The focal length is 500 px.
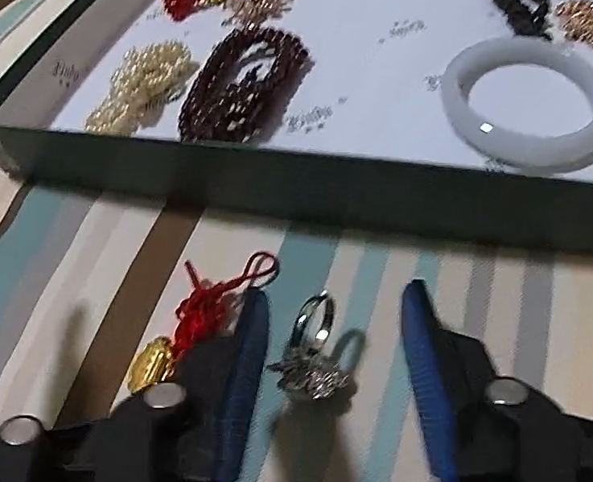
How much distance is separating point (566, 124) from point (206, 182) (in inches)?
5.35

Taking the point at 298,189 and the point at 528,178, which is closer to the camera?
the point at 528,178

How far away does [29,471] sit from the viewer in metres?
0.06

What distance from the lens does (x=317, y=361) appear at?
0.13 m

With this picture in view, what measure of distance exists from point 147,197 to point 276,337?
0.258 feet

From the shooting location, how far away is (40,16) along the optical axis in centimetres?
31.5

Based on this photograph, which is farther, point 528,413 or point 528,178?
point 528,178

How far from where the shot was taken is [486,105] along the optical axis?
7.04 inches

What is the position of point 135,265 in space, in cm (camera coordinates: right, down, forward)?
(-5.7, 1.0, 16.9)

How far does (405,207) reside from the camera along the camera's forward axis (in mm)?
140

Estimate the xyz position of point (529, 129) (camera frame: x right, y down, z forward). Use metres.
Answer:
(0.088, -0.041, 0.168)

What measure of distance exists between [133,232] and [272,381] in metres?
0.08

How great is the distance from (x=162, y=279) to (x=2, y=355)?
0.237ft

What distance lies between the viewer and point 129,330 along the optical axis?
0.15 m

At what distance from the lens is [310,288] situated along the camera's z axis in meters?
0.15

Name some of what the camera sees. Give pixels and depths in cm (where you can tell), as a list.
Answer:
- pearl strand (137, 86)
- red tassel (180, 6): 25.7 cm
- silver ring (313, 356)
- red knotted charm (206, 309): 14.5 cm
- white bangle (531, 108)
- shallow green tray (394, 185): 13.2 cm

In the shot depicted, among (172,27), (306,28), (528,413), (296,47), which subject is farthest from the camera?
(172,27)

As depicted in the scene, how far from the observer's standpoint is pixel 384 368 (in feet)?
0.44
